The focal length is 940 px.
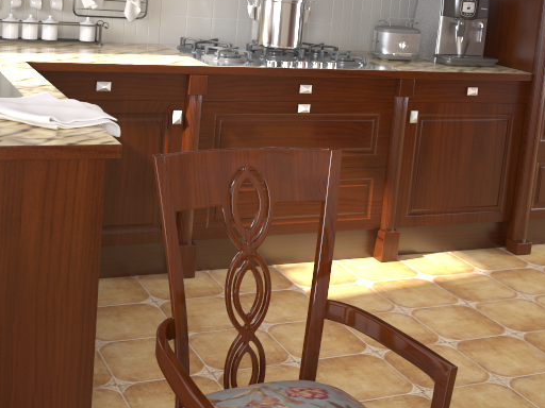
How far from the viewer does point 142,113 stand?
11.1 feet

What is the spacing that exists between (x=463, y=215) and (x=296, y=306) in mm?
1076

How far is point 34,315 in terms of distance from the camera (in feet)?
6.95

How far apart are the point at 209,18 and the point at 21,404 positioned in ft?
7.33

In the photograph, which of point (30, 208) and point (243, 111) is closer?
point (30, 208)

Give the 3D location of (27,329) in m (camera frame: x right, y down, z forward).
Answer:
(-0.54, 0.27, 2.12)

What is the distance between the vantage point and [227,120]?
3.55 metres

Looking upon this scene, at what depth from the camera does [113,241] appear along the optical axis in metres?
3.50

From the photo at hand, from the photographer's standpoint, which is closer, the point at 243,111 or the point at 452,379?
the point at 452,379

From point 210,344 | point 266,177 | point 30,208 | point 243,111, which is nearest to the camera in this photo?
point 266,177

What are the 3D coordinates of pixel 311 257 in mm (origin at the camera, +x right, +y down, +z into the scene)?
(160, 216, 3895)

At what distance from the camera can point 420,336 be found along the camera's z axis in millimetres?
3265

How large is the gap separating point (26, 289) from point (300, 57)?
78.9 inches

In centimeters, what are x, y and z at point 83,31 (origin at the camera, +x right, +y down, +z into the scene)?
(-74, -68, 368)

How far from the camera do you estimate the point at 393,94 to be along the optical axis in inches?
150

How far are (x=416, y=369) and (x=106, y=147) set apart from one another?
1.40 m

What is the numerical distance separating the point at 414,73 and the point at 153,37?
3.61 ft

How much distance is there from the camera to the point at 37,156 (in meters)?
2.01

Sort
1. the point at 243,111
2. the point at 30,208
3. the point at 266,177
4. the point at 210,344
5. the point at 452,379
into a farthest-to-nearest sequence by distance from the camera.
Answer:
the point at 243,111
the point at 210,344
the point at 30,208
the point at 266,177
the point at 452,379

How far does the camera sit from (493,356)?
315 centimetres

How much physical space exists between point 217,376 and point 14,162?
111 cm

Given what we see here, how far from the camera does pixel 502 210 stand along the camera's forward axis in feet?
13.8

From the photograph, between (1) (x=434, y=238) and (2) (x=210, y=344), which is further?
(1) (x=434, y=238)
